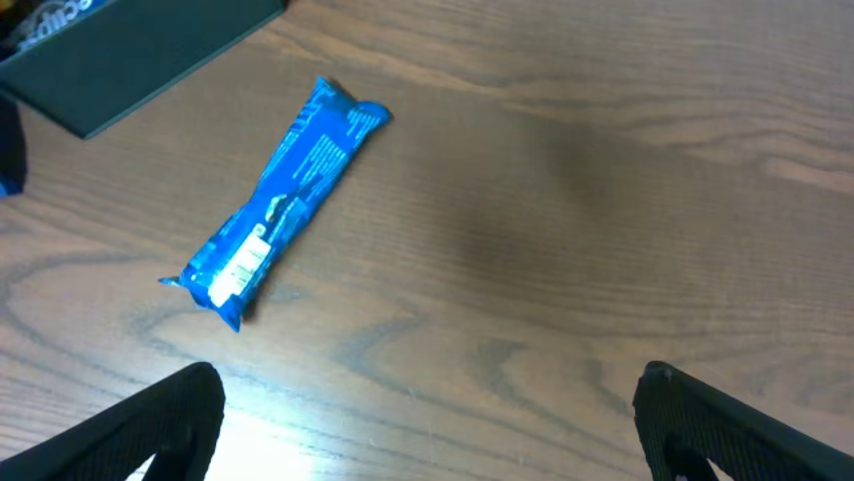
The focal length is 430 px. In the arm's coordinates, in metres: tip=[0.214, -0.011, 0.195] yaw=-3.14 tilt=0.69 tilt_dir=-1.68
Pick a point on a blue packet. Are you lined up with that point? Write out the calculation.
Blue packet: at (220, 278)
Going straight down, the gripper lands at: (394, 367)
Error right in the picture ~ -0.110 m
Error up in the picture ~ 0.052 m
Picture right, in the arm's axes = (cos(yaw), sin(yaw)) = (cos(-3.14), sin(-3.14)) = (-1.000, -0.002)
Picture up, in the arm's axes = (-sin(yaw), cos(yaw)) = (0.002, -1.000)
Move = error right * picture right + error up * picture up = -0.110 * (-1.000, -0.002) + 0.052 * (0.002, -1.000) = (0.110, -0.052) m
Goal = tip + move = (0.214, -0.011) + (0.110, -0.052) = (0.324, -0.063) m
Distance to move = sqrt(0.110**2 + (-0.052)**2) = 0.122 m
Lined up (within 0.02 m)? 0.122 >= 0.02, so no
